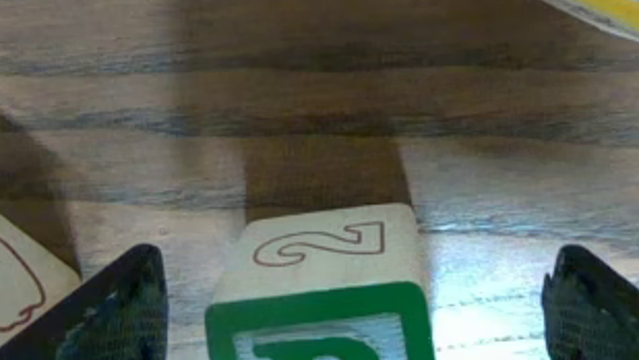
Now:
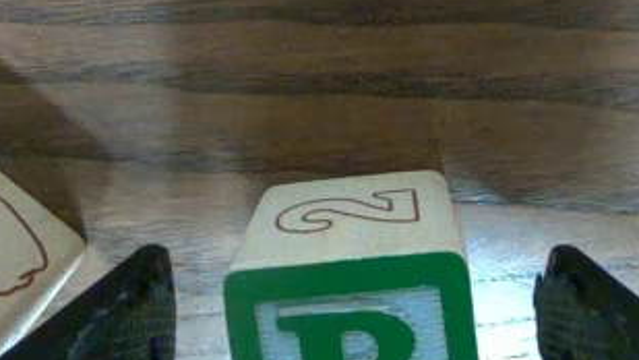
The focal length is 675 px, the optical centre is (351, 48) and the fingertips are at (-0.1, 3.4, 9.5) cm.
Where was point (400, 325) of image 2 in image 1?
[366, 350]
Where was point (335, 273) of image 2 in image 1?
[306, 303]
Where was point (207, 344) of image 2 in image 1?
out of view
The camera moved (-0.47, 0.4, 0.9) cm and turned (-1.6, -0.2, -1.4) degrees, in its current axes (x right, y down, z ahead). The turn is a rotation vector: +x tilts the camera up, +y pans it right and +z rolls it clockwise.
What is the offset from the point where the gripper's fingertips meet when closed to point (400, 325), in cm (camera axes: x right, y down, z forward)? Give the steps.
In image 1: (366, 350)
Lens distortion: small
Corrected for the turn = (366, 350) rotated by (1.6, 0.2, 1.4) degrees = (361, 328)
Parallax in x = 361 − 400 = -39 px
Pixels from centre = 361 − 351 = 10 px
Depth = (focal length × move right − pixels from centre × move ahead) / parallax = (675 × (-0.47) − 10 × 0.9) / (-39) = (-317.25 − 9) / (-39) = -326.25 / (-39) = 8.4 cm
Right of the camera = (x − centre x) × depth / focal length = (400 − 351) × 8.4 / 675 = 0.6 cm
Down from the camera = (y − centre y) × depth / focal length = (325 − 48) × 8.4 / 675 = 3.4 cm
Offset = (right, down, depth) − fingertips = (0.6, 3.4, 8.4) − (-0.1, 3.4, 9.5) = (0.7, 0.0, -1.1) cm
Between the fingers? yes
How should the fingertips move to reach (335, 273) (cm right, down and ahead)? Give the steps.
In image 1: (306, 303)
Lens distortion: small
Corrected for the turn = (306, 303) rotated by (1.6, 0.2, 1.4) degrees = (303, 280)
Parallax in x = 303 − 335 = -32 px
Pixels from centre = 303 − 351 = -48 px
Depth = (focal length × move right − pixels from centre × move ahead) / parallax = (675 × (-0.47) − (-48) × 0.9) / (-32) = (-317.25 − (-43.2)) / (-32) = -274.05 / (-32) = 8.6 cm
Right of the camera = (x − centre x) × depth / focal length = (335 − 351) × 8.6 / 675 = -0.2 cm
Down from the camera = (y − centre y) × depth / focal length = (273 − 48) × 8.6 / 675 = 2.9 cm
Offset = (right, down, depth) − fingertips = (-0.2, 2.9, 8.6) − (-0.1, 3.4, 9.5) = (-0.1, -0.5, -0.9) cm
Between the fingers? yes
